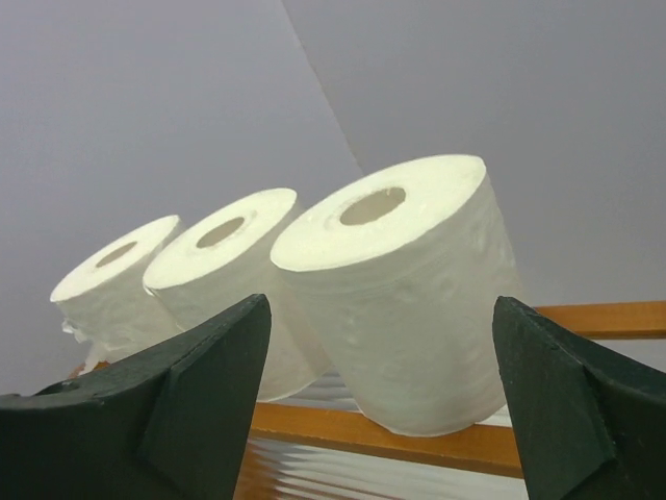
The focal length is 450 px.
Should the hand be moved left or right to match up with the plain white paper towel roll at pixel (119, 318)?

left

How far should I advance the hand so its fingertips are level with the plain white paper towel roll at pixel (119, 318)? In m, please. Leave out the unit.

0.093

